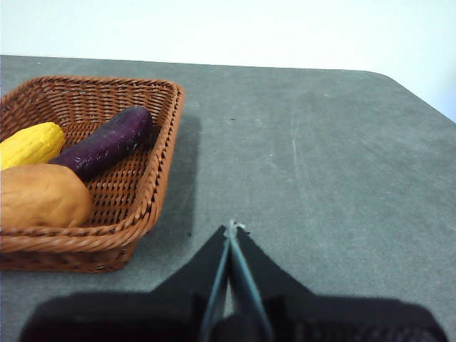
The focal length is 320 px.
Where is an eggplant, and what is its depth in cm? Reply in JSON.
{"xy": [116, 139], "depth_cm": 32.9}
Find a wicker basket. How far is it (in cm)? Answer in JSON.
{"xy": [127, 194], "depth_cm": 31.5}
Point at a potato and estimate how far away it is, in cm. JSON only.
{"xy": [41, 194], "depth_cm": 21.9}
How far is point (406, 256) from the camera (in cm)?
28.8
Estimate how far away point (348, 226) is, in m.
0.31
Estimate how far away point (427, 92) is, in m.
0.77
